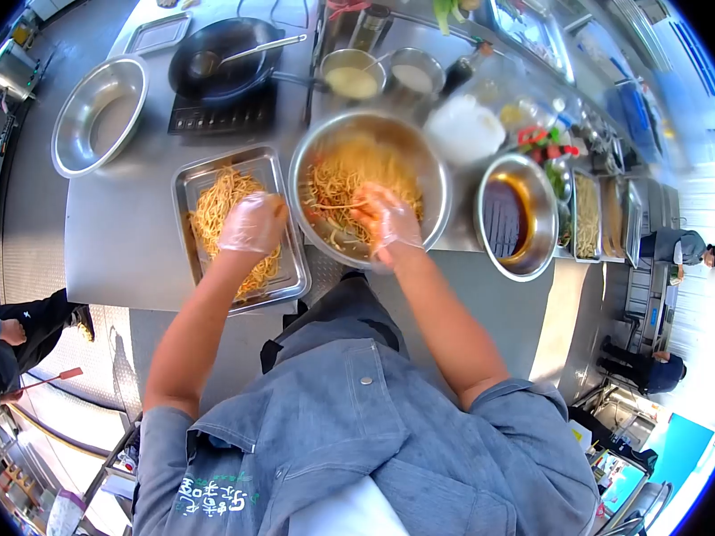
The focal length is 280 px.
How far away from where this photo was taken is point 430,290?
1.297 feet

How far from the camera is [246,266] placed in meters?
0.374

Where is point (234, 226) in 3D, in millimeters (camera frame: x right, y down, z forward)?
(-183, -63, 380)

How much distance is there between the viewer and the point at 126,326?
1209mm

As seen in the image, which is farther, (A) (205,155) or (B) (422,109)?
(B) (422,109)

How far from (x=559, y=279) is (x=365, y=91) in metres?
2.257

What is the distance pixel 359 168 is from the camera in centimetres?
60.4

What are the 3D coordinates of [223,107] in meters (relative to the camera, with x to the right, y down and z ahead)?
(-0.326, -0.398, 0.535)

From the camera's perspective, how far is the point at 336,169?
603mm

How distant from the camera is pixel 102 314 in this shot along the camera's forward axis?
3.818ft

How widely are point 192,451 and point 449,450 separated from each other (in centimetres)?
25.6

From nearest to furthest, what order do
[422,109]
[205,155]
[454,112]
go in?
[454,112]
[205,155]
[422,109]

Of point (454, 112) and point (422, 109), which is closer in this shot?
point (454, 112)

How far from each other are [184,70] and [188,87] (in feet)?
0.172

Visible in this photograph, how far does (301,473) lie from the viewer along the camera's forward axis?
177 mm

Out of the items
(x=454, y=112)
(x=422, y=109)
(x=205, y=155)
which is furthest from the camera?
(x=422, y=109)

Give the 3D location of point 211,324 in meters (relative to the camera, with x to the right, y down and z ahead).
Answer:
(-0.194, 0.076, 0.325)

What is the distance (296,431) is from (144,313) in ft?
5.010

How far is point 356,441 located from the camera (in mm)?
208

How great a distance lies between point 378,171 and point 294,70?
1.411 ft

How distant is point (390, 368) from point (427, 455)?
0.502 ft

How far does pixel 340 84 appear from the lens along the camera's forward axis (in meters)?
0.577
